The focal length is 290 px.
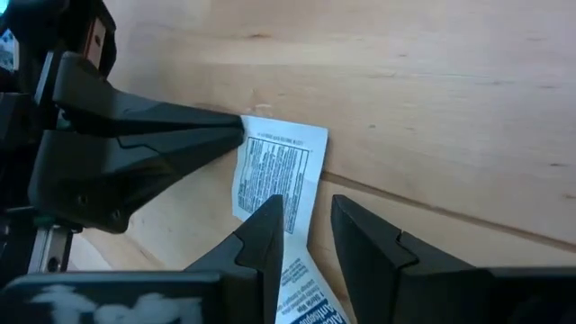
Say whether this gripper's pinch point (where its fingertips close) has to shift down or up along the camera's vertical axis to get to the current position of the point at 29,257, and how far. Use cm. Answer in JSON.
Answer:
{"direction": "down", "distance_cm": 1.9}

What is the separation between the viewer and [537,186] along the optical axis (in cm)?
7.4

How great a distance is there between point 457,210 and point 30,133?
153 millimetres

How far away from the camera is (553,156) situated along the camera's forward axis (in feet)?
0.235

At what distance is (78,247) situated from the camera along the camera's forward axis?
0.318 meters

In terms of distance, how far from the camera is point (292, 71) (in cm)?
12.1

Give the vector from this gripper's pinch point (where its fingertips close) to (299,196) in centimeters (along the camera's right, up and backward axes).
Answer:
(-0.5, 0.4, -1.2)

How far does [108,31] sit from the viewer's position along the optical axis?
0.577 ft

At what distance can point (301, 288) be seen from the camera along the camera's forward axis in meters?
0.122

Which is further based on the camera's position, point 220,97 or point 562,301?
point 220,97

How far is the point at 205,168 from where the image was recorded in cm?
16.4

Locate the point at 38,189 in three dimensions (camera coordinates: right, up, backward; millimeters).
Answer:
(-88, -10, -103)

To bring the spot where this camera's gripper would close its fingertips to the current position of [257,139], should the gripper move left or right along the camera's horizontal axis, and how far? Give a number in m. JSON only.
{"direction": "left", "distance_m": 0.024}

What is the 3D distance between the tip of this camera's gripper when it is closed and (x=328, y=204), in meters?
0.008

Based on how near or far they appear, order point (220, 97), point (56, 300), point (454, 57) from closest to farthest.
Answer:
point (56, 300), point (454, 57), point (220, 97)

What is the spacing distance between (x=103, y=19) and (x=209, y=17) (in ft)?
0.221

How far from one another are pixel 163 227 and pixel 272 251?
152mm

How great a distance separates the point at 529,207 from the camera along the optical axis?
75 millimetres

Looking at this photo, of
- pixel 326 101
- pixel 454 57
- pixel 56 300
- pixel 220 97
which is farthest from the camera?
pixel 220 97

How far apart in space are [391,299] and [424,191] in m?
0.038

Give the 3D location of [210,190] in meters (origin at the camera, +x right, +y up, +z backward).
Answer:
(-0.042, -0.016, -0.161)

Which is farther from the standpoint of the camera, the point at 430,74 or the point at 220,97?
the point at 220,97

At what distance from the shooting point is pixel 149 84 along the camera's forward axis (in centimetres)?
20.0

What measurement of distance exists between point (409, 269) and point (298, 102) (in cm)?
7.9

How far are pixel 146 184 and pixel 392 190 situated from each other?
11.2cm

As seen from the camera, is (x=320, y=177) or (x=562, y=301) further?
(x=320, y=177)

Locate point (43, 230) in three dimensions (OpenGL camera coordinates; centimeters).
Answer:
(-9.7, -2.8, -11.6)
